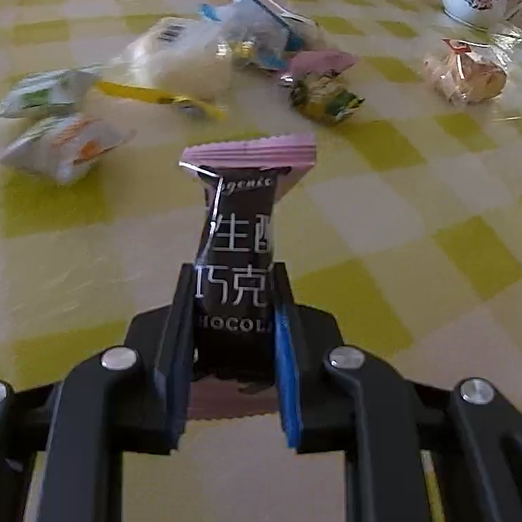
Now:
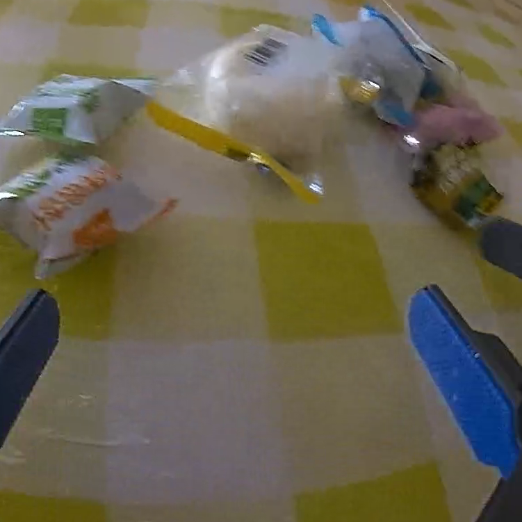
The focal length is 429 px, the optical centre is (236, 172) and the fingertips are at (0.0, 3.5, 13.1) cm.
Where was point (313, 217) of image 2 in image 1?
[229, 133]
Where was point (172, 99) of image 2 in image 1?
[113, 76]
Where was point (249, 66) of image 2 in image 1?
[162, 44]
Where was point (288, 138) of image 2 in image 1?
[198, 82]
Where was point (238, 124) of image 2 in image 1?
[164, 81]
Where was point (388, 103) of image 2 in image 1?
[263, 55]
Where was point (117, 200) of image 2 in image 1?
[99, 133]
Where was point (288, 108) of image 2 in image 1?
[196, 65]
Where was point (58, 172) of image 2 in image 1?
[56, 122]
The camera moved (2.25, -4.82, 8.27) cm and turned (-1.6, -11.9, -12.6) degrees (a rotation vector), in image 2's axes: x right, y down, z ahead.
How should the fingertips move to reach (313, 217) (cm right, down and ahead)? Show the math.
Same point in image 1: (229, 133)
Lens distortion: small
With the camera's turn undone = (229, 133) rotated by (1.6, 11.9, 12.6) degrees = (329, 129)
Disparity in y = 129 − 217 = -88 px
Pixels from centre = 129 − 172 = -43 px
Depth = (focal length × move down − pixels from centre × move ahead) / disparity = (429 × (-4.82) − (-43) × 8.27) / (-88) = (-2067.78 − (-355.61)) / (-88) = -1712.17 / (-88) = 19.5 cm
Right of the camera = (x − centre x) × depth / focal length = (313 − 236) × 19.5 / 429 = 3.5 cm
Down from the camera = (y − centre y) × depth / focal length = (217 − 172) × 19.5 / 429 = 2.0 cm
Offset = (right, down, depth) − fingertips = (3.5, 2.0, 19.5) − (0.0, 3.5, 13.1) = (3.5, -1.5, 6.4) cm
Is that point where the fingertips would close? no
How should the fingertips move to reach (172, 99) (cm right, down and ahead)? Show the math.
Same point in image 1: (113, 76)
Lens distortion: too large to triangulate
Estimated depth ≈ 20.3 cm
Right of the camera ≈ -3.1 cm
Down from the camera ≈ -3.6 cm
Offset = (right, down, depth) − fingertips = (-3.1, -3.6, 20.3) − (0.0, 3.5, 13.1) = (-3.1, -7.1, 7.2) cm
Is that point where the fingertips would close? no
